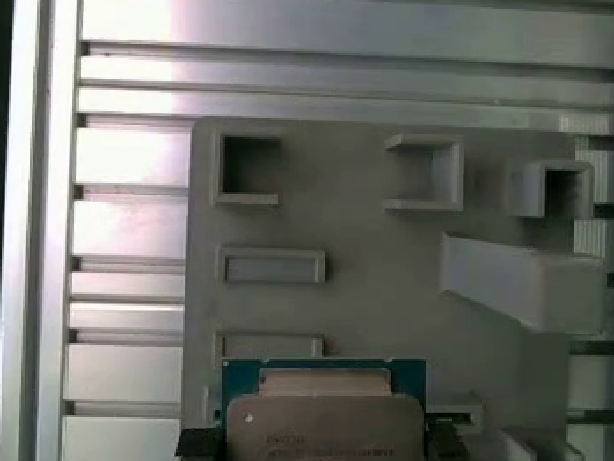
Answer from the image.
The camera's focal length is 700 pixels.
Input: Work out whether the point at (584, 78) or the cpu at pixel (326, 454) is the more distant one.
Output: The point at (584, 78)
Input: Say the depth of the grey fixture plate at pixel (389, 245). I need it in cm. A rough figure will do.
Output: 39 centimetres
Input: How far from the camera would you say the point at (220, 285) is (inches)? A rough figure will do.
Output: 15 inches
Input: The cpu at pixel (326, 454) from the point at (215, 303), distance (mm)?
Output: 239 millimetres
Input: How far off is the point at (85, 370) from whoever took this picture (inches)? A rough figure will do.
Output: 15 inches
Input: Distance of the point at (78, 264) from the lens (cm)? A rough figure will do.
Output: 39 centimetres
